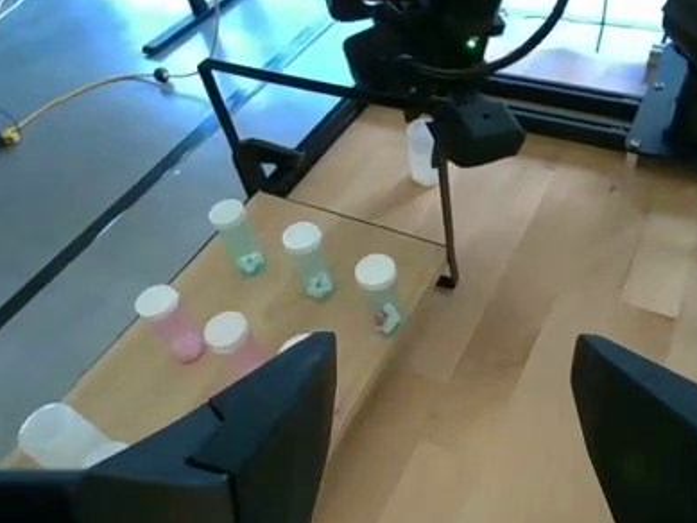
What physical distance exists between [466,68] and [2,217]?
82.98 inches

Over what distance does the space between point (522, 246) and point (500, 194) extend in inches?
2.86

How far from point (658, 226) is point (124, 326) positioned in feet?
4.883

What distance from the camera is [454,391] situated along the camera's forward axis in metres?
0.427

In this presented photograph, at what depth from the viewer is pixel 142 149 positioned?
227.8cm

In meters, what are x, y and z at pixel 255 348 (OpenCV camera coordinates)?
(-0.060, 0.058, 0.392)

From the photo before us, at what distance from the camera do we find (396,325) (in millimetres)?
420

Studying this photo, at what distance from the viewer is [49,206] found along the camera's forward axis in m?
2.123

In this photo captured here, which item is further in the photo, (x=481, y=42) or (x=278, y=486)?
(x=481, y=42)

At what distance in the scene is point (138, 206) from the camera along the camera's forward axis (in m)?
2.034

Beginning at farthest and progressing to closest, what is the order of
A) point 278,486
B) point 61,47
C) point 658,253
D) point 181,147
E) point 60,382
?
point 61,47
point 181,147
point 60,382
point 658,253
point 278,486

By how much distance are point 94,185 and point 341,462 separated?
2.022m

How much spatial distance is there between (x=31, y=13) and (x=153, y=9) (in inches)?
29.24

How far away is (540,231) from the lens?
51.7 centimetres

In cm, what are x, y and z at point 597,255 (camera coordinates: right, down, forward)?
(21.8, -0.6, 48.8)

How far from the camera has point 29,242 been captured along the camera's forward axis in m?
1.997

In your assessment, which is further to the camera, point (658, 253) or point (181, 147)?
point (181, 147)

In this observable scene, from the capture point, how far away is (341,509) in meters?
0.384

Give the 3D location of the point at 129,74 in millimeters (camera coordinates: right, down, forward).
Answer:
(-973, -842, 2704)

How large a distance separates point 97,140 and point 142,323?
2.147m

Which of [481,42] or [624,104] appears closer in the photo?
[481,42]

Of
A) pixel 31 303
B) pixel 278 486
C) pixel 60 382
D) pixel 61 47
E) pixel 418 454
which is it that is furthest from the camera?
pixel 61 47

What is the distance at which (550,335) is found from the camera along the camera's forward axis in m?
0.442
